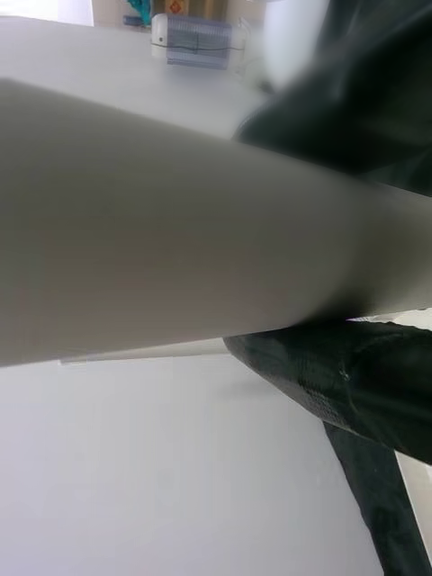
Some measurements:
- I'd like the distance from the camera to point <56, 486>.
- The distance from the camera to point <56, 486> is 43.6 cm.
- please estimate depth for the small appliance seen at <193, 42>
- The depth of the small appliance seen at <193, 42> is 109.8 cm.
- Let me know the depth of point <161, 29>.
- Point <161, 29> lies at roughly 106.1 cm from the camera.
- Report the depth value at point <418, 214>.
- The depth of point <418, 214> is 7.7 cm.
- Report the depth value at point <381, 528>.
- Point <381, 528> has a depth from the camera of 43.8 cm.
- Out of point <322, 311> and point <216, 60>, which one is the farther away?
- Between point <322, 311> and point <216, 60>, the one lying at greater depth is point <216, 60>.
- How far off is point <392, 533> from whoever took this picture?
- In camera coordinates, point <392, 533> has a depth of 43.6 cm.
